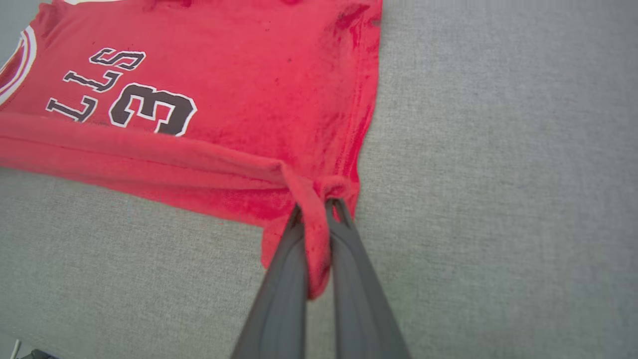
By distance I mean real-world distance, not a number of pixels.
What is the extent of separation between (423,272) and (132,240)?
0.199m

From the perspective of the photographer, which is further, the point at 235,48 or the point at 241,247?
the point at 235,48

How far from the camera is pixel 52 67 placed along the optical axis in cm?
23.5

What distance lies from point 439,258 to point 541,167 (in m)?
0.094

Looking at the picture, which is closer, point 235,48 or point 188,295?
point 188,295

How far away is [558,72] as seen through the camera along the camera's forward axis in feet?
0.607

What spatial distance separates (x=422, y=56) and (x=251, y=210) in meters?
0.183

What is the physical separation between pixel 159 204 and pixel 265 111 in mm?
105

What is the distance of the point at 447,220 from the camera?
0.152 metres

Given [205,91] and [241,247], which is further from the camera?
[205,91]

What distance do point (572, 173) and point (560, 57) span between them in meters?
0.109

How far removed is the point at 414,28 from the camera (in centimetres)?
21.4

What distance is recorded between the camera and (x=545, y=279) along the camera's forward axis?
0.136 meters

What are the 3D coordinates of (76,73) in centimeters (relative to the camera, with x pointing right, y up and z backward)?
(-23.9, 10.2, -22.9)

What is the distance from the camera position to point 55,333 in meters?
0.158

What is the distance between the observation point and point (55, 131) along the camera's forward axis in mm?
186

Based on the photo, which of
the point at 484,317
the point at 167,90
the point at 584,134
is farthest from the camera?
the point at 167,90

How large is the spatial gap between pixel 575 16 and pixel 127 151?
41.3 centimetres

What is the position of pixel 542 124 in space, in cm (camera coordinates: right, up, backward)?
(16.1, 3.7, -16.8)

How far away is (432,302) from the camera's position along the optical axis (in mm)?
140

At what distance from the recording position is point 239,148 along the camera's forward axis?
17.8cm

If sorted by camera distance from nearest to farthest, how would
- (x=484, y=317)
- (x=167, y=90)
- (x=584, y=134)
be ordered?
1. (x=484, y=317)
2. (x=584, y=134)
3. (x=167, y=90)

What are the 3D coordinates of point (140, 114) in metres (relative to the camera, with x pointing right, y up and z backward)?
(-0.148, 0.051, -0.200)
